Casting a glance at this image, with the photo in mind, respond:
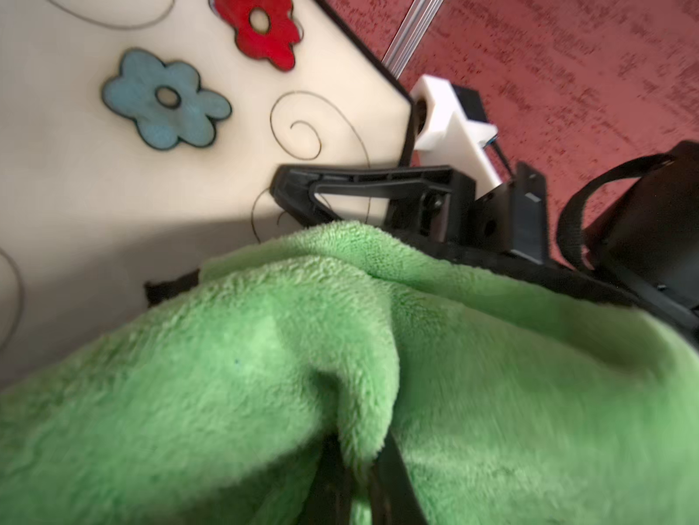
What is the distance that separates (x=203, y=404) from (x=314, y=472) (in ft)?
0.108

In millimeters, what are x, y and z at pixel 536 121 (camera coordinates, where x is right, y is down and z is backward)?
(320, -226, -488)

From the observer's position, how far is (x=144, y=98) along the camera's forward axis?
103 mm

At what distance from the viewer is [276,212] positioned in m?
0.123

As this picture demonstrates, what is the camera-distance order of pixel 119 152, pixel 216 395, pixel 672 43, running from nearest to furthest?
1. pixel 216 395
2. pixel 119 152
3. pixel 672 43

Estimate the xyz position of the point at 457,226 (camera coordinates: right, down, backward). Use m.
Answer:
(0.048, -0.015, -0.129)

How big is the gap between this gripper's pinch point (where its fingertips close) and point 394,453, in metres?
0.024

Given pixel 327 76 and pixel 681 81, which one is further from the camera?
pixel 681 81

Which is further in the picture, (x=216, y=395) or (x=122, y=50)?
(x=122, y=50)

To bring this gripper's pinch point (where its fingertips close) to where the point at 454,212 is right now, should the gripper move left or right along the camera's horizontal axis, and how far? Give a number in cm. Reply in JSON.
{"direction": "right", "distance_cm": 4.3}

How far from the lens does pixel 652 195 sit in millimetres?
130

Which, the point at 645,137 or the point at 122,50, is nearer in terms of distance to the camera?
the point at 122,50

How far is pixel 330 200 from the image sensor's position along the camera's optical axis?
0.136m

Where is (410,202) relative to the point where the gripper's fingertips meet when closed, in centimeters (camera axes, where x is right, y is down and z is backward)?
(2.6, -7.7, -4.7)

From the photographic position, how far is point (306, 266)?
0.081 metres

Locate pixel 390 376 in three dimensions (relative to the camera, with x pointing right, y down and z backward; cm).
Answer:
(1.1, 2.8, -7.7)

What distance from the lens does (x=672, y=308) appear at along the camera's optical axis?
0.423 feet

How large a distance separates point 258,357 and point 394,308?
0.132ft

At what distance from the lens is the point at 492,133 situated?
0.575ft

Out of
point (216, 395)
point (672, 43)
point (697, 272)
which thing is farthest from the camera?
point (672, 43)

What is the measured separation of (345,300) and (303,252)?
2.0 centimetres

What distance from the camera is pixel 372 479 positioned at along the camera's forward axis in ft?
0.223

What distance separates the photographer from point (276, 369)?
0.258 ft

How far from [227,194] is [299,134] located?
0.142ft

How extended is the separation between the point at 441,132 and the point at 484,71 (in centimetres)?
47.2

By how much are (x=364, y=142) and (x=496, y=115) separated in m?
0.492

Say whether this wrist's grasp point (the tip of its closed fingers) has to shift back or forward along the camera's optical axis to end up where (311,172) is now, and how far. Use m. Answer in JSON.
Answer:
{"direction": "forward", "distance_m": 0.033}
